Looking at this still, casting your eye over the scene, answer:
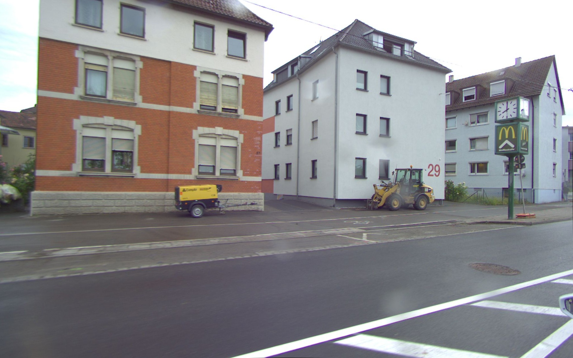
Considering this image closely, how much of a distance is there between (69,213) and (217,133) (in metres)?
7.26

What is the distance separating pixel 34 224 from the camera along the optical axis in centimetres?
1018

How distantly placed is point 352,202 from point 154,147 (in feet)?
41.1

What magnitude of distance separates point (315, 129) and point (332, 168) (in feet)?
12.6

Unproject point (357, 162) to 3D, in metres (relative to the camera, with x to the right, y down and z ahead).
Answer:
(4.67, -1.24, 19.86)

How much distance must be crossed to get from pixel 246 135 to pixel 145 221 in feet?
22.2

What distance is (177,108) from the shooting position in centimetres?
1437

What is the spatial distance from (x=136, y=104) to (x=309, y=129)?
1213 cm

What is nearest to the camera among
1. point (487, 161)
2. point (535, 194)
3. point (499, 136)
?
point (499, 136)

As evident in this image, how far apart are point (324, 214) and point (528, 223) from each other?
28.3 ft

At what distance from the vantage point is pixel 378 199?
18910mm

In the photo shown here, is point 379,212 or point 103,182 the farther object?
point 379,212

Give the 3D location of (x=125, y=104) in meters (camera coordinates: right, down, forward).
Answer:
(-7.50, -3.37, 13.50)

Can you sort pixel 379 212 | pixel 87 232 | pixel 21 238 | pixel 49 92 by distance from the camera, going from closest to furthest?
pixel 21 238
pixel 87 232
pixel 49 92
pixel 379 212

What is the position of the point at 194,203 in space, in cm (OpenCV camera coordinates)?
(-411, 94, 1278)

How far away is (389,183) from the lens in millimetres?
18815

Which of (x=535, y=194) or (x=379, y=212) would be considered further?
(x=535, y=194)

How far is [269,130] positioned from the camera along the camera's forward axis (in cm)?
2753

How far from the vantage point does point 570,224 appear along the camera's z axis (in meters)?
11.7

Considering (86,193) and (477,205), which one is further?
(477,205)

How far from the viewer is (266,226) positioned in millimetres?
10866

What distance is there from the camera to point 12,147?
36.2m

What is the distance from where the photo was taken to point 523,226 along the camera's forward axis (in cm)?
1114
